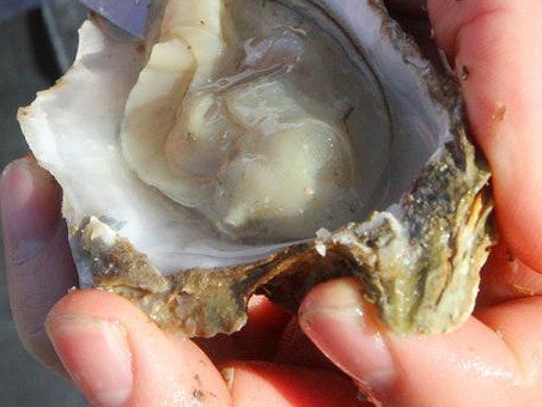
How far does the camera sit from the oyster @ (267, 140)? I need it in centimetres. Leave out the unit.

25.1

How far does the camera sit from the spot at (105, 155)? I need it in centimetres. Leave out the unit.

26.5

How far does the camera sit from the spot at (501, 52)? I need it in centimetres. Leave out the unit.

21.4

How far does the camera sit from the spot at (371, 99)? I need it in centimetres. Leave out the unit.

25.5

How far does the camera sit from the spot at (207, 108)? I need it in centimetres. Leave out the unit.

26.1

